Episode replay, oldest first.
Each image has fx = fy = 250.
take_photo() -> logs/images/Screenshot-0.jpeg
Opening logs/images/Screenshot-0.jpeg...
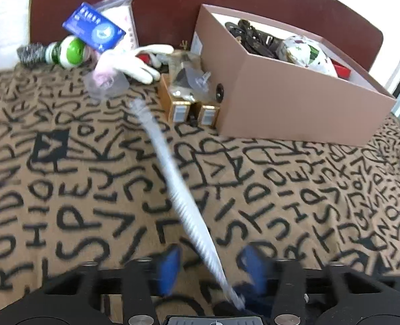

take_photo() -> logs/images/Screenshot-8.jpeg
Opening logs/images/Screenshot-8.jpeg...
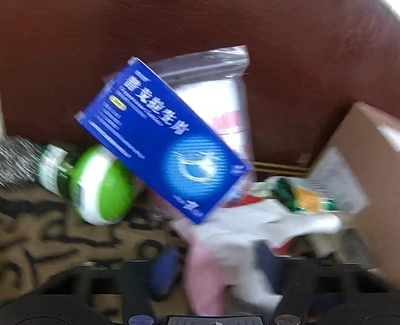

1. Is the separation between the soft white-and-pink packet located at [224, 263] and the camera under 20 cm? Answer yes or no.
Yes
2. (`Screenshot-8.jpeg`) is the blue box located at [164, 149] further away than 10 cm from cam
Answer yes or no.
Yes
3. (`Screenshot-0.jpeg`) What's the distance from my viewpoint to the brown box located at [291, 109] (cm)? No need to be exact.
30
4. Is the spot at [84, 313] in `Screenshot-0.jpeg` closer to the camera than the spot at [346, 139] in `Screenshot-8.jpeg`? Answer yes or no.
Yes
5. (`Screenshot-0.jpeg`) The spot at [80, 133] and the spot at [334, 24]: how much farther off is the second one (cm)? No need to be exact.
22
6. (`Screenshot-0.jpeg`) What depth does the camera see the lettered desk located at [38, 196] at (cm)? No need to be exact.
19
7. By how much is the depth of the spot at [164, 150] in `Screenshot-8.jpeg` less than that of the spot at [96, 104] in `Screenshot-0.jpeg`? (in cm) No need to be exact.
15
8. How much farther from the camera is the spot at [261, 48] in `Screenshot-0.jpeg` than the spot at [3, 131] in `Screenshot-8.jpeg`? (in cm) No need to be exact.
13
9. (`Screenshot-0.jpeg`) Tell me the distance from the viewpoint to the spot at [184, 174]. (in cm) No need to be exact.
25
